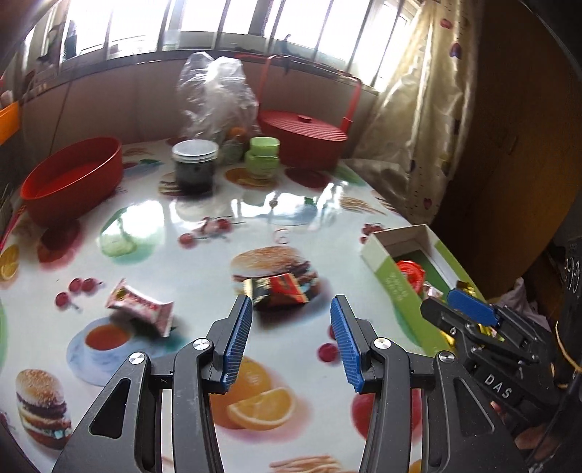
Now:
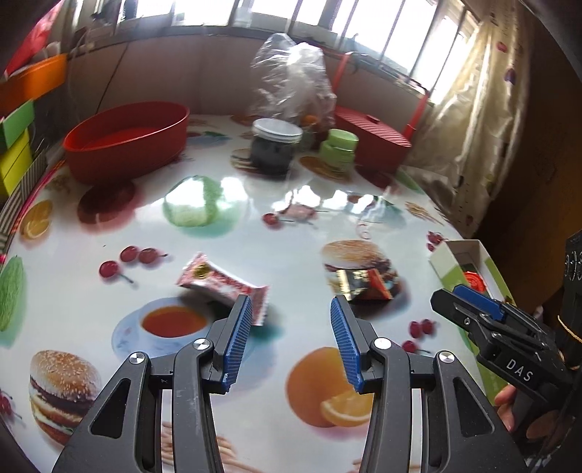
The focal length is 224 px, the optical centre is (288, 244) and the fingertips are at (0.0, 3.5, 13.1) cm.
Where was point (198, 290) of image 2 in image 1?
[121, 309]
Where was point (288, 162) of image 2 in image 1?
[211, 179]
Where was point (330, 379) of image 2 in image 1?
[236, 385]
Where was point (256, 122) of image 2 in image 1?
[175, 147]
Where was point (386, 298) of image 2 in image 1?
[299, 302]
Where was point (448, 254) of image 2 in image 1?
[377, 246]
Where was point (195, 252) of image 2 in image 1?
[120, 278]
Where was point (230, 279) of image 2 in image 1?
[141, 299]
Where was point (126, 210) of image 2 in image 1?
[72, 247]
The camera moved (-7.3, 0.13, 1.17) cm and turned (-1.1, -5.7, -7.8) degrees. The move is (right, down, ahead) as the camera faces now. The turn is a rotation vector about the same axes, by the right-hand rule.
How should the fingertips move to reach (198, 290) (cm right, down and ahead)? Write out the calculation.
In image 1: (121, 309)
Lens distortion: too large to triangulate
Depth ~ 15.6 cm
Right of the camera ~ -6.8 cm
Down from the camera ~ 3.4 cm
From the fingertips = (right, down, depth) - fingertips = (-6.8, 3.4, 15.6) - (0.0, 3.5, 13.1) = (-6.8, -0.1, 2.5) cm
Would the fingertips close on that exact spot? no
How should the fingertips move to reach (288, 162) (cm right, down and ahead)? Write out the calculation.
In image 1: (211, 179)
Lens distortion: too large to triangulate
Depth ~ 31.6 cm
Right of the camera ~ -0.1 cm
Down from the camera ~ -12.2 cm
From the fingertips = (right, down, depth) - fingertips = (-0.1, -12.2, 31.6) - (0.0, 3.5, 13.1) = (-0.1, -15.7, 18.5) cm
Would the fingertips close on that exact spot? no
